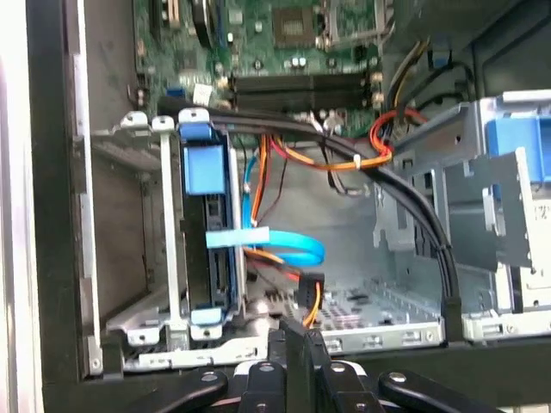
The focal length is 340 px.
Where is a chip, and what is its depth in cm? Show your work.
Position in the image: (294, 21)
Opposite edges: (273, 28), (314, 26)
Size in pixels = √((314 - 273)² + (28 - 26)²) = 41 px
Real size ≈ 4.1 cm
Depth = focal length × real size / size in pixels = 340 × 4.1 / 41 = 34.0 cm
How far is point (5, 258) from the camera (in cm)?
33.8
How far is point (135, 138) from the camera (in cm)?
21.2
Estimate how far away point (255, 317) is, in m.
0.227
